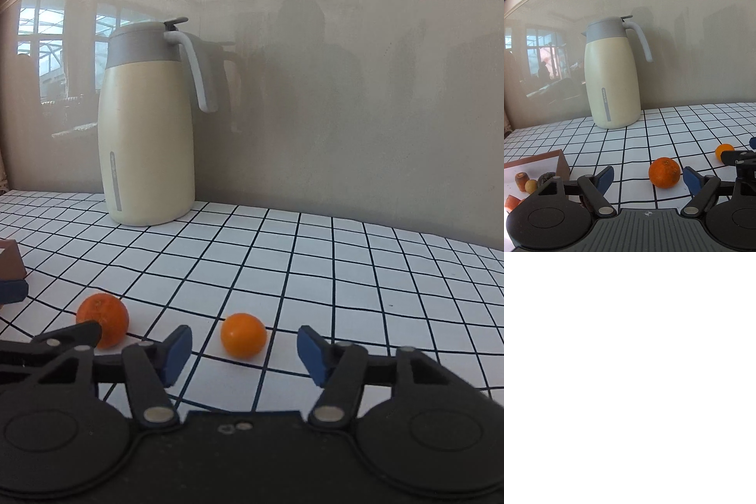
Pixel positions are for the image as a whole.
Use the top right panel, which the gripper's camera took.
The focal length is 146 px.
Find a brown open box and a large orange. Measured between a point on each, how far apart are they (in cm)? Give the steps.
Brown open box: pixel (561, 163), depth ≈ 18.7 cm
Large orange: pixel (664, 172), depth ≈ 16.9 cm
Difference across the image ≈ 14.9 cm
Depth difference = 18.7 - 16.9 = 1.8 cm
Total distance = √(difference across the image² + depth difference²) = √(14.9² + 1.8²) = 15.0 cm
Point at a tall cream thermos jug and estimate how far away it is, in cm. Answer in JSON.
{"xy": [612, 77], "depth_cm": 28.5}
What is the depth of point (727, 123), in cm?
32.1
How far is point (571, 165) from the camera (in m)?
0.235
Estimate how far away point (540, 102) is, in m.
0.418
